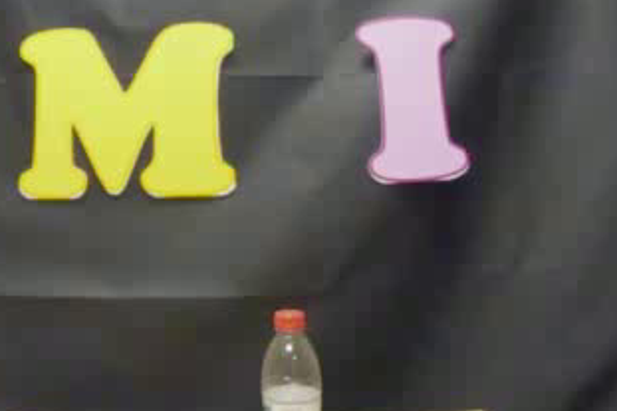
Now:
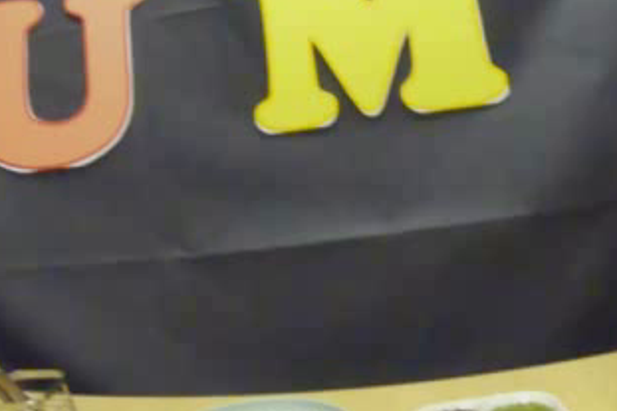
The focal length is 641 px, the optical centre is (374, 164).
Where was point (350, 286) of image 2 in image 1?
[72, 338]
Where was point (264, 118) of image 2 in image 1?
[26, 184]
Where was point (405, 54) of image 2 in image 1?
[148, 144]
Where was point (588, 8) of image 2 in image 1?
[323, 117]
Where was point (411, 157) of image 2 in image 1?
[144, 234]
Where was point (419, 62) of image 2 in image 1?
[159, 152]
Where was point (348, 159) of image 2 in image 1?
[91, 229]
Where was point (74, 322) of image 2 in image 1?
out of view
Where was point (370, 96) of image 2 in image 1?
[114, 177]
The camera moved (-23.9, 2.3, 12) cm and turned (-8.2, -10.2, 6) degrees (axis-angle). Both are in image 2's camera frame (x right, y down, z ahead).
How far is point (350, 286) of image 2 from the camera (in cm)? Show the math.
Same point in image 1: (72, 338)
Lens distortion: too large to triangulate
Depth ≈ 86.2 cm
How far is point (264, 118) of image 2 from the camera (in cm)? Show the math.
Same point in image 1: (26, 184)
Lens distortion: too large to triangulate
Depth ≈ 87.2 cm
